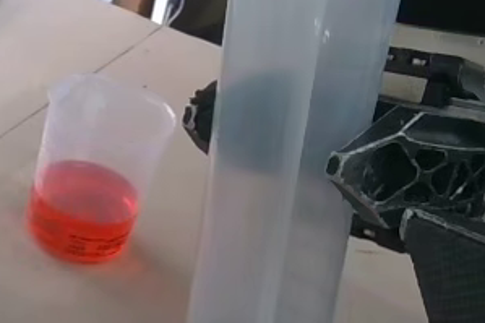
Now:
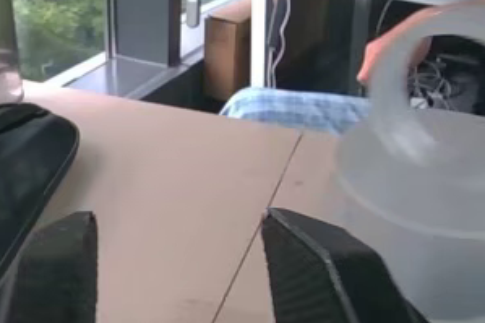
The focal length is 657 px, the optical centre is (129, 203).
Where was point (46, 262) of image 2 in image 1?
on the gripper
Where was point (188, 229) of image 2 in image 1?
[53, 51]
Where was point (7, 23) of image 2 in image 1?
out of view
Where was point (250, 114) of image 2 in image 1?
hidden
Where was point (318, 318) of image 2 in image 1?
on the gripper
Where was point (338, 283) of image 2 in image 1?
on the gripper
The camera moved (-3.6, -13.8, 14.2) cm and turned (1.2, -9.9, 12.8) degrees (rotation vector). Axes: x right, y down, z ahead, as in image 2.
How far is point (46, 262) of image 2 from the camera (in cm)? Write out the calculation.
Same point in image 1: it moves with the camera, so can't triangulate
Depth ≈ 7.7 cm
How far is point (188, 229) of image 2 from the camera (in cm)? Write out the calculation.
Same point in image 1: (53, 51)
Lens distortion: small
Without the rotation = (53, 51) rotated by (-1.2, 9.9, -12.8) degrees = (136, 74)
Disparity in y = 74 - 229 = -155 px
Pixels from centre = 74 - 203 = -129 px
Depth = (focal length * move down - pixels from centre * move ahead) / disparity = (657 * (-13.8) - (-129) * 14.2) / (-155) = (-9066.6 - (-1831.8)) / (-155) = -7234.8 / (-155) = 46.7 cm
